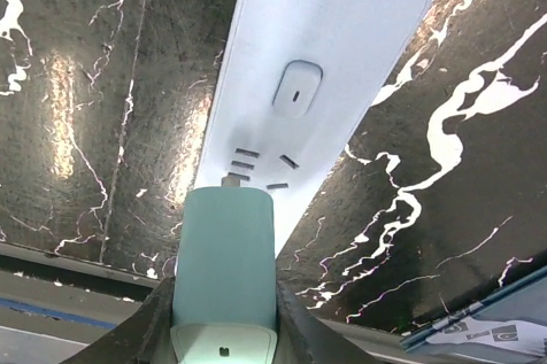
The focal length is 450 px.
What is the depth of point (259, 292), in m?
0.116
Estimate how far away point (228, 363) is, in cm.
12.7
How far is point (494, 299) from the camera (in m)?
0.263
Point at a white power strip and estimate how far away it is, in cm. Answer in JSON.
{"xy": [329, 14], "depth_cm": 10.6}
